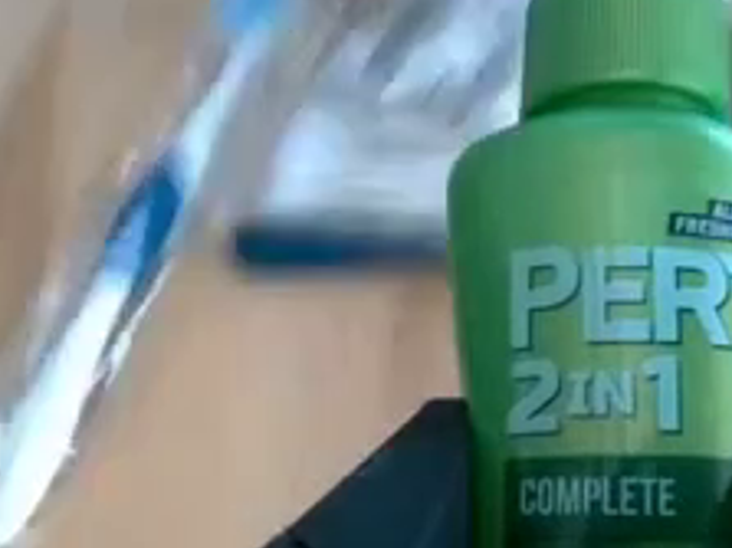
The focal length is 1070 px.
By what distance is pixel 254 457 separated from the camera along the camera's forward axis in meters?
0.234

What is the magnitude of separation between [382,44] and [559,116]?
16.0 centimetres

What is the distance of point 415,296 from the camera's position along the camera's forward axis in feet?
0.802

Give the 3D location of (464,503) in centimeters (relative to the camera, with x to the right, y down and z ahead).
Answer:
(0.8, 1.8, 8.6)

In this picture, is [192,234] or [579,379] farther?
[192,234]

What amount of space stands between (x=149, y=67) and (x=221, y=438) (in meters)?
0.103

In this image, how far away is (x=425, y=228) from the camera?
0.236 metres

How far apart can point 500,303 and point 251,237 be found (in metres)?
0.166

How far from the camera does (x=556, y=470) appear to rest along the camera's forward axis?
0.088 metres

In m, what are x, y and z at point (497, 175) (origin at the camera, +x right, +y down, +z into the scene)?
(0.012, -0.009, 0.098)

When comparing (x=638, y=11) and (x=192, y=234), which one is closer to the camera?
(x=638, y=11)

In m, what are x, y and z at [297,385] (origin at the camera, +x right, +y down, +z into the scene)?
(-0.014, 0.024, 0.239)

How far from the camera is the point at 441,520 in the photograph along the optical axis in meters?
0.078

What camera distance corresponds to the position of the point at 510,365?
0.093 metres

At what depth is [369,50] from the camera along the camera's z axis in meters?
0.251

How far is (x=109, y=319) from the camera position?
248 millimetres

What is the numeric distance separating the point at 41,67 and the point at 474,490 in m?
0.229

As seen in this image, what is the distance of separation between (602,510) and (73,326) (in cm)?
18.2

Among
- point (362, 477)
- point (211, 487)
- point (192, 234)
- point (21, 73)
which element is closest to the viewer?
point (362, 477)

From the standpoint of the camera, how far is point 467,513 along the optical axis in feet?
0.289

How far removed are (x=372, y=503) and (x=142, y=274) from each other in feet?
0.598

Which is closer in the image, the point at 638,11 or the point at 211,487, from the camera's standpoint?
the point at 638,11

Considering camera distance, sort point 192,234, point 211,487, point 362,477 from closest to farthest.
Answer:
point 362,477, point 211,487, point 192,234
